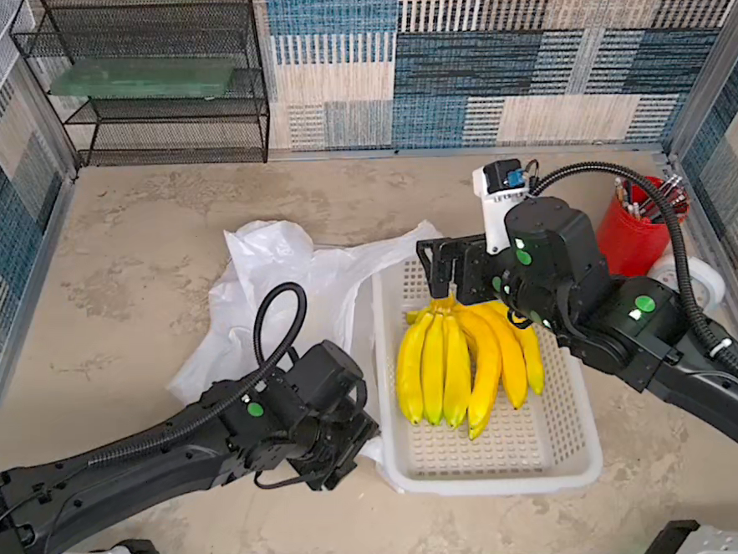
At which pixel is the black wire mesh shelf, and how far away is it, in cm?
(139, 79), 95.8 cm
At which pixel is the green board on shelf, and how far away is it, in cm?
(85, 79), 100.9 cm
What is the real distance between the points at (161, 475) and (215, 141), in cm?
84.4
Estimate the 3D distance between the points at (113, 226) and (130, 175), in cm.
12.6
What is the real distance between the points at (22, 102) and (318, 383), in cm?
81.9
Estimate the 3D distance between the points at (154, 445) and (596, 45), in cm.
95.7
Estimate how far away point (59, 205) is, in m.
1.222
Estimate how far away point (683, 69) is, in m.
1.138
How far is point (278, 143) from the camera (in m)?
1.251
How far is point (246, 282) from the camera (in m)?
0.935
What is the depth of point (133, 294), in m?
1.038
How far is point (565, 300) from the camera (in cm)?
52.8
